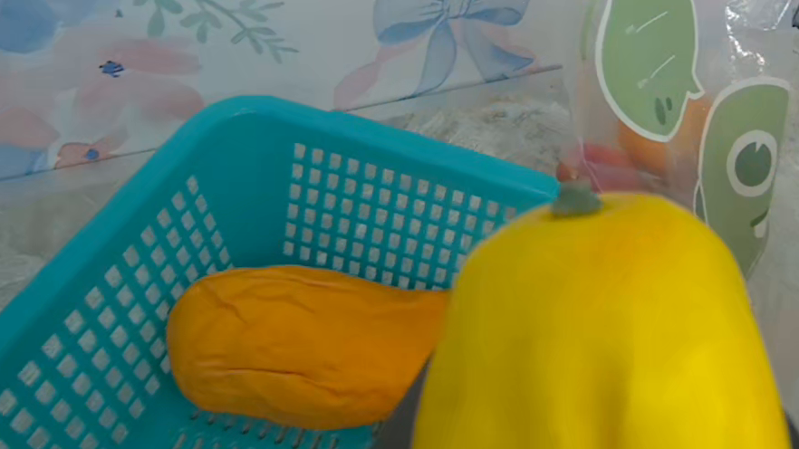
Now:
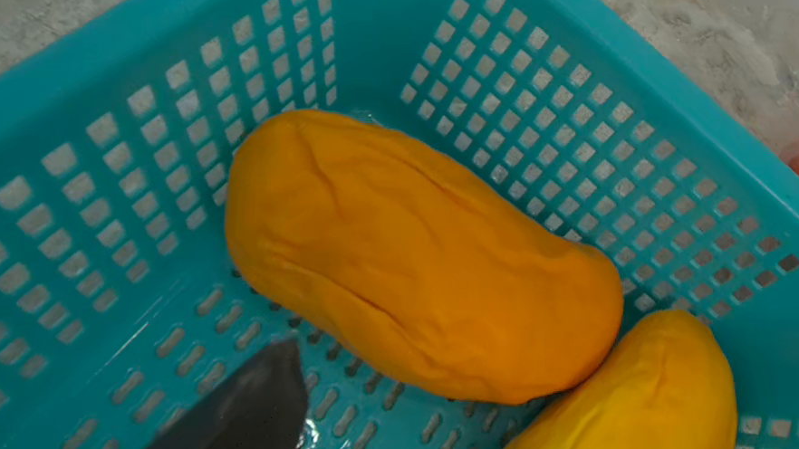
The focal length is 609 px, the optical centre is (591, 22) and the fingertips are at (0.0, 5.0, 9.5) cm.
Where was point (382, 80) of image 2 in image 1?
[267, 245]
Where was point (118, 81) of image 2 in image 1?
[55, 311]
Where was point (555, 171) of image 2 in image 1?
[403, 249]
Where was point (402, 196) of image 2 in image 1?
[286, 297]
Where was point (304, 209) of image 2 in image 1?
[221, 331]
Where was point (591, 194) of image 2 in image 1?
[431, 252]
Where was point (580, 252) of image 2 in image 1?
[431, 291]
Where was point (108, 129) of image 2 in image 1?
[56, 346]
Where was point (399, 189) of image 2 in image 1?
[283, 294]
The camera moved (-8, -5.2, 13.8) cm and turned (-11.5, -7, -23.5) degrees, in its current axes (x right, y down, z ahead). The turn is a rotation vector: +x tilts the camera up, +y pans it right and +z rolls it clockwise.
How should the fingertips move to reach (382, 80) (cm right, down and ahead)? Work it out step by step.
In image 1: (267, 245)
Lens distortion: small, but non-square pixels can throw off triangulation
Depth by eye ≈ 27.0 cm
Right of the camera ≈ -9.2 cm
Down from the camera ≈ 2.4 cm
Offset = (right, down, depth) - fingertips = (-9.2, 2.4, 27.0) - (0.0, 5.0, 9.5) = (-9.2, -2.6, 17.5) cm
Between the fingers? no
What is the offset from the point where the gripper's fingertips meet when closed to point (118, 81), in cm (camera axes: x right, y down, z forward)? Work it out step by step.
In image 1: (55, 311)
Lens distortion: small, but non-square pixels can throw off triangulation
Depth by eye ≈ 15.5 cm
Right of the camera = (x - centre x) × depth / focal length = (118 - 591) × 15.5 / 609 = -12.0 cm
Down from the camera = (y - centre y) × depth / focal length = (81 - 22) × 15.5 / 609 = 1.5 cm
Offset = (right, down, depth) - fingertips = (-12.0, 1.5, 15.5) - (0.0, 5.0, 9.5) = (-12.0, -3.5, 6.0) cm
Between the fingers? no
